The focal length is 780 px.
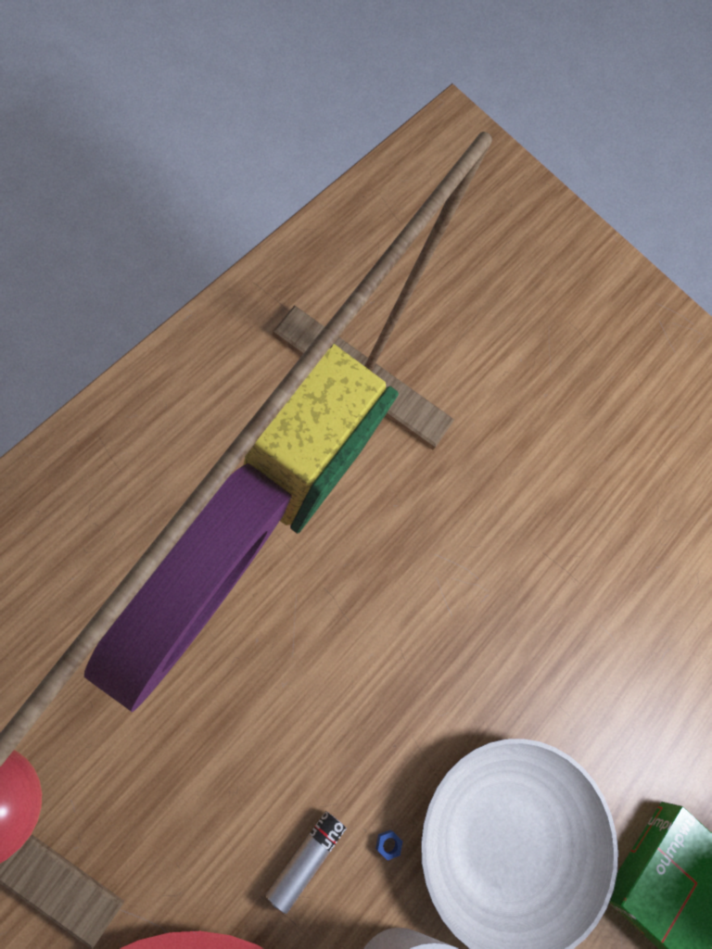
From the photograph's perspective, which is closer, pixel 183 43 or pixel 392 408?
pixel 392 408

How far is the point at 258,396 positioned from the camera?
2.018ft

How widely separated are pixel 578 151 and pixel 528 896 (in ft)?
5.705

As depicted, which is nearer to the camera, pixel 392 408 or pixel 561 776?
pixel 561 776

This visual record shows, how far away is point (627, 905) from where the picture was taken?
536mm

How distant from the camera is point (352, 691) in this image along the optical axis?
1.862 feet

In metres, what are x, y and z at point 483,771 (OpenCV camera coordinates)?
(0.092, 0.214, 0.559)

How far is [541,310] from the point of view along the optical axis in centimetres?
68.7

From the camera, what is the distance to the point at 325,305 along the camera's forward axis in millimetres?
648

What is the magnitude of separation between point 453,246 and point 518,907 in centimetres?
52.6

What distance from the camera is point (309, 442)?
1.049ft

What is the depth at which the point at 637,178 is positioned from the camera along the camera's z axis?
1868 mm

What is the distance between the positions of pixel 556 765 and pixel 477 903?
0.356 ft

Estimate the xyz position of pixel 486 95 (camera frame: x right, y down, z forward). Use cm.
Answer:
(31.0, -90.1, 184.9)

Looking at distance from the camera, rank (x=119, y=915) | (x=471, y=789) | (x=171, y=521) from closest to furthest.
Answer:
(x=171, y=521)
(x=119, y=915)
(x=471, y=789)

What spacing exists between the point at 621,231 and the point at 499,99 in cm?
43.0

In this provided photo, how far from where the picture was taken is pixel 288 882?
51.0 cm
